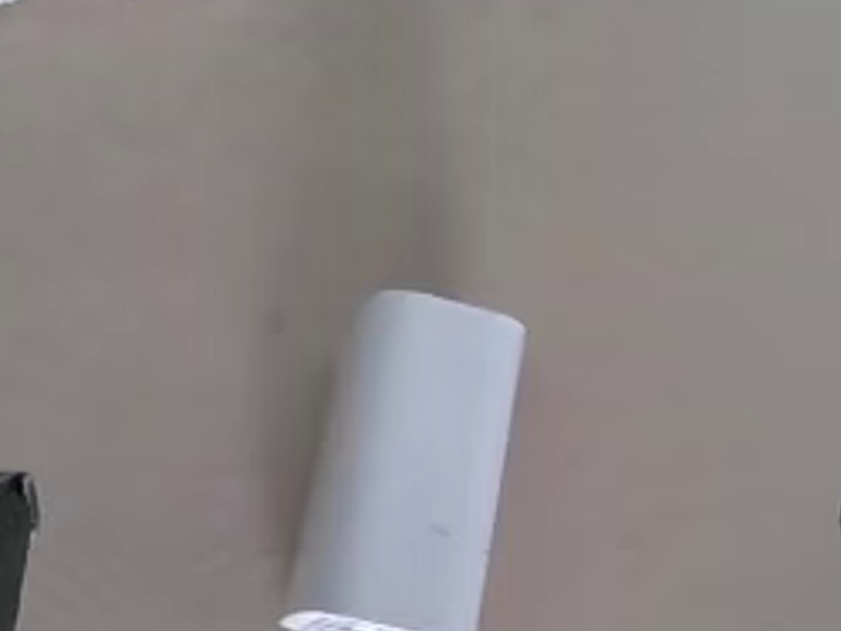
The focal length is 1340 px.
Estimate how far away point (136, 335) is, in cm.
22.0
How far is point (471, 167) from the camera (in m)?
0.24
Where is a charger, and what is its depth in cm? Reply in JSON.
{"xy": [410, 470], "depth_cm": 19.5}
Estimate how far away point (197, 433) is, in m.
0.22
